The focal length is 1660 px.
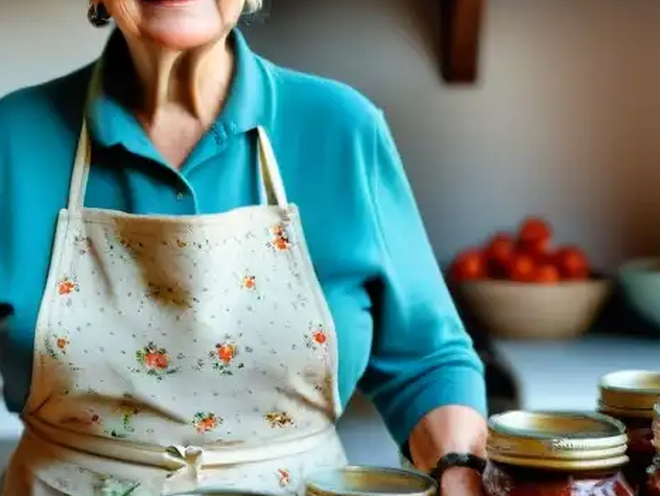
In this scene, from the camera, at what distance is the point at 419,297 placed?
5.74 feet

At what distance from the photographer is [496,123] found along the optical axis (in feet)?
11.3

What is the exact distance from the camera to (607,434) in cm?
126

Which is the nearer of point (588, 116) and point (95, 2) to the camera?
point (95, 2)

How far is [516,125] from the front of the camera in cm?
345

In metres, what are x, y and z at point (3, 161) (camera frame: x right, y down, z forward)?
(-0.34, -0.09, 1.72)

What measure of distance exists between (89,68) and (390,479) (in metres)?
0.68

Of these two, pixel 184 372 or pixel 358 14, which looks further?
pixel 358 14

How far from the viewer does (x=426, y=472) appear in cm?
150

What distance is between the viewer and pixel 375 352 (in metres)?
1.78

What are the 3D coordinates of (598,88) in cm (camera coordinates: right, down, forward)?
(55, -33, 345)

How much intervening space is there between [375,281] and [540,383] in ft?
3.70

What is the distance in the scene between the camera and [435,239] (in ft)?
11.4

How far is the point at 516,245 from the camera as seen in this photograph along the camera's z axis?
327 cm

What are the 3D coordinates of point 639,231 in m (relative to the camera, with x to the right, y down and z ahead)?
(0.64, -0.04, 3.48)

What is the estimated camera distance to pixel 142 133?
5.67 feet

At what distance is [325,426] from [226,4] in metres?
0.47

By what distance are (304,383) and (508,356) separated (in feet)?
4.31

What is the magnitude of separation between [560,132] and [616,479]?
2244 mm

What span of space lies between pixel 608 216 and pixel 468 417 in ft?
6.16
